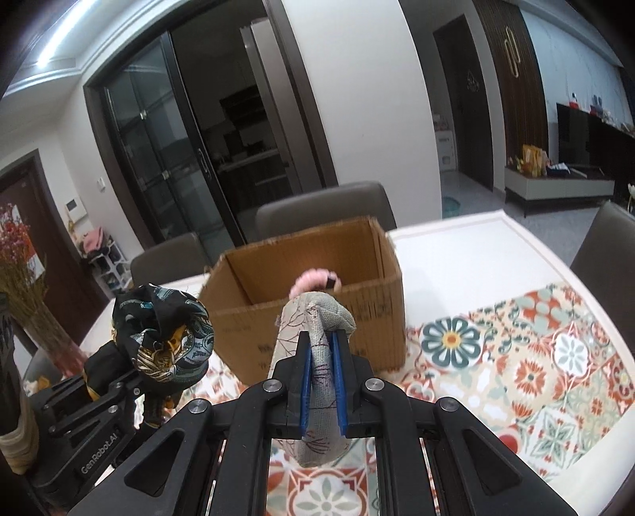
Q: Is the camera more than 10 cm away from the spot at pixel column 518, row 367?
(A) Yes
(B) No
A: (A) Yes
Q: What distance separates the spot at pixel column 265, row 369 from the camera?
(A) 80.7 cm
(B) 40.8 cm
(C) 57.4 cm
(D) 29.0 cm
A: (D) 29.0 cm
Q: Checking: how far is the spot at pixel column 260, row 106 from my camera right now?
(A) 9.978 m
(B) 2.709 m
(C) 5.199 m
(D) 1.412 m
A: (B) 2.709 m
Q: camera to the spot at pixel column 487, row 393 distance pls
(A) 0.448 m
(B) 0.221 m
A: (B) 0.221 m
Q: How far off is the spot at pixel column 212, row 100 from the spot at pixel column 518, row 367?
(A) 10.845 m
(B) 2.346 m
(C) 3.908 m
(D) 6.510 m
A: (C) 3.908 m
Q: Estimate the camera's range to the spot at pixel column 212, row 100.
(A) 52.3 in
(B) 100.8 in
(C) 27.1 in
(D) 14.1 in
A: (B) 100.8 in
